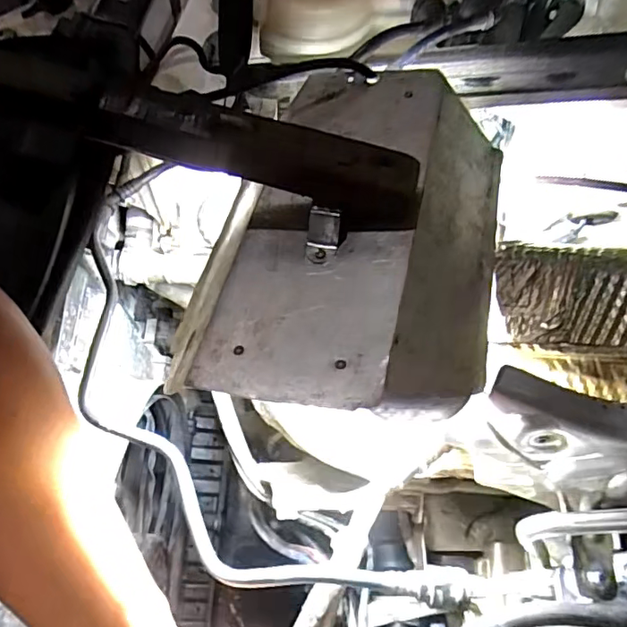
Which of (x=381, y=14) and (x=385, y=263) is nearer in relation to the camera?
(x=385, y=263)

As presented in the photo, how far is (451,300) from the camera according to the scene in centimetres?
26.7

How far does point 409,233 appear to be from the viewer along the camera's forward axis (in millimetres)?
274

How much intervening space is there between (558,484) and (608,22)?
344 millimetres

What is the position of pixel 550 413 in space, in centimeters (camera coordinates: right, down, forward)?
(10.4, 4.4, 24.5)

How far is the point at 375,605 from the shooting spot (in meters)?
0.333

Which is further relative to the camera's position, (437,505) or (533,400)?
(437,505)

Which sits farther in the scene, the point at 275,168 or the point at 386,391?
the point at 275,168

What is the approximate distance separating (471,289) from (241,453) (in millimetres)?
217

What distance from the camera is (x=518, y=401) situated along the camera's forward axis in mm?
250

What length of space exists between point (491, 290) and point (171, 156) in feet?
0.595

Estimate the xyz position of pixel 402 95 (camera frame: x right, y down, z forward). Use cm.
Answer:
(5.5, -13.6, 34.6)

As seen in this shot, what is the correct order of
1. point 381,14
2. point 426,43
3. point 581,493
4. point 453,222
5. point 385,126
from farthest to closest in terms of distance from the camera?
point 381,14 → point 426,43 → point 385,126 → point 453,222 → point 581,493

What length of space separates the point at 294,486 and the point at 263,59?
0.335 meters

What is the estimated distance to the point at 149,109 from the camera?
27.0 cm

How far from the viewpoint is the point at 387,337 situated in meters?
0.241

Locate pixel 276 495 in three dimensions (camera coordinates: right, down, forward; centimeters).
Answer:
(-2.8, 13.9, 40.9)

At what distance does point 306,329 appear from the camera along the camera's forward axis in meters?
0.253

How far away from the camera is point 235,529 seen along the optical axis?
74.2cm

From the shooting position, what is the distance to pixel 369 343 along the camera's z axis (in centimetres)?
24.1

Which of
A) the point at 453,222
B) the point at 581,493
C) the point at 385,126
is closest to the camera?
the point at 581,493

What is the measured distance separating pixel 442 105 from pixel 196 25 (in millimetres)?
205

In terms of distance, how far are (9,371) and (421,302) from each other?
0.599ft
